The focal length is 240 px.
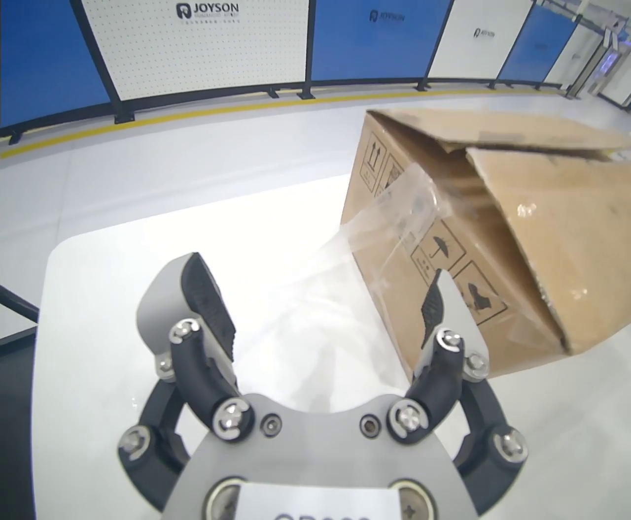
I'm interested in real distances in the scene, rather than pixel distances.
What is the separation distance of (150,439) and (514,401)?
1.049 ft

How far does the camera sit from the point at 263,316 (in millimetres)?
262

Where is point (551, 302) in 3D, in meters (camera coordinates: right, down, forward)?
(0.122, 0.023, 0.117)

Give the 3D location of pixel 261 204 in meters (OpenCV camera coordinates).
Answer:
(-0.091, -0.085, 0.359)

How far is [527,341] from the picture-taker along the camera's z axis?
133 mm

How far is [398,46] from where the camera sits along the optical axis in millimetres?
2138

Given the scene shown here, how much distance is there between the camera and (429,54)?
2.348m

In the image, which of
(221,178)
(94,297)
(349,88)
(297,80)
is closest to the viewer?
(94,297)

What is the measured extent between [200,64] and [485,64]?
131.54 inches

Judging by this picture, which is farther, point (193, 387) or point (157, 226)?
point (157, 226)

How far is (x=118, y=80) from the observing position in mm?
1441

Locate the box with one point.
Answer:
(493, 222)

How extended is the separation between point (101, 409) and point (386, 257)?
0.999 ft

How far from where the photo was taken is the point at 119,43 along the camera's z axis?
4.273 feet

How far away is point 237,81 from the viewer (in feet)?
5.966

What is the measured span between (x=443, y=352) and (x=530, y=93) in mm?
5339

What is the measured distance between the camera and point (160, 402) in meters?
0.076

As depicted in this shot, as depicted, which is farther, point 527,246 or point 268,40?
point 268,40
